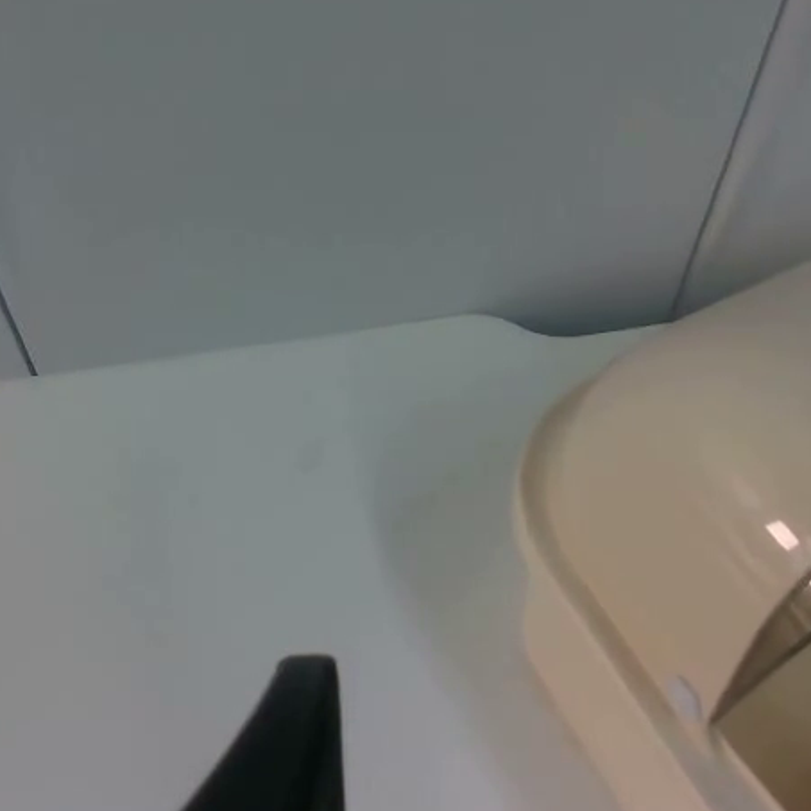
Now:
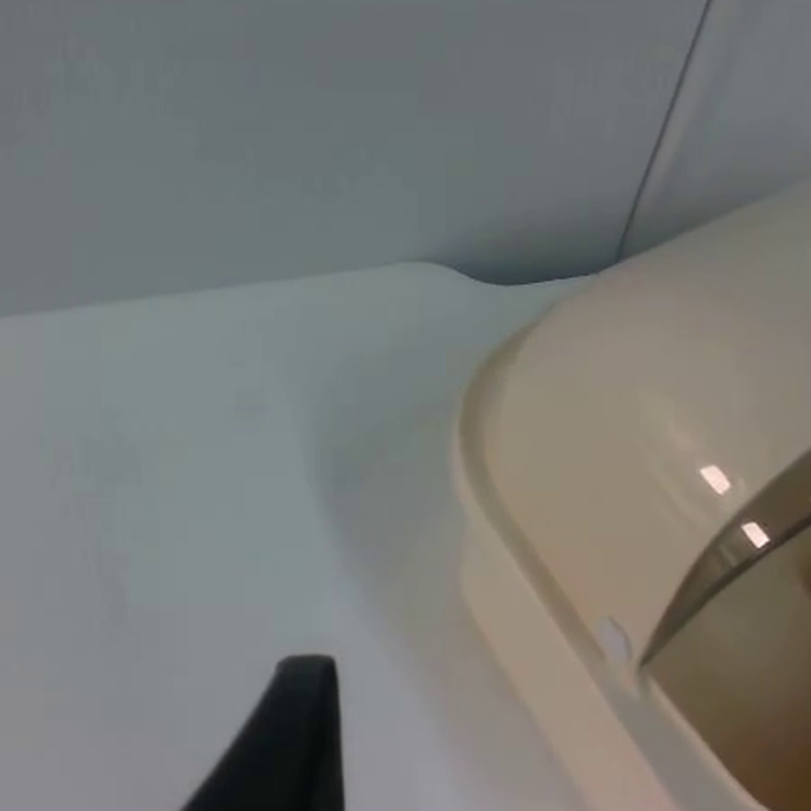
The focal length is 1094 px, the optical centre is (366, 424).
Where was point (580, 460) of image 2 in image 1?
[645, 516]
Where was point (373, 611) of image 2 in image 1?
[434, 665]
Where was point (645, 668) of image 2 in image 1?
[715, 727]
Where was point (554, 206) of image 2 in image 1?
[611, 259]
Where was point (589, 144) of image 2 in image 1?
[646, 198]
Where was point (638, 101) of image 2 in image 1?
[694, 155]
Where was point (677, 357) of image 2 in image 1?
[743, 413]
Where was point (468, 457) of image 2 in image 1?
[530, 512]
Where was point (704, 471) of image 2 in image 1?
[770, 527]
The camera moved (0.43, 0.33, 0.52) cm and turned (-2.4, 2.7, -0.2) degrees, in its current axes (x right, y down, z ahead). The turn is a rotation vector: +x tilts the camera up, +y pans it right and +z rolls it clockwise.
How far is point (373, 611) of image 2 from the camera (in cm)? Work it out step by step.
In image 1: (434, 665)
Lens distortion: small
With the camera's turn undone = (434, 665) rotated by (2.4, -2.7, 0.2) degrees = (381, 617)
Shift in x = 381 − 373 = 8 px, too small to triangulate
Depth ≈ 54.3 cm
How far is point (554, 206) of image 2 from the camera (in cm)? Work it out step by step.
In image 1: (611, 259)
Lens distortion: small
With the camera's turn undone = (611, 259) rotated by (2.4, -2.7, 0.2) degrees = (560, 214)
Shift in y = 214 − 206 = 8 px, too small to triangulate
Depth ≈ 66.0 cm
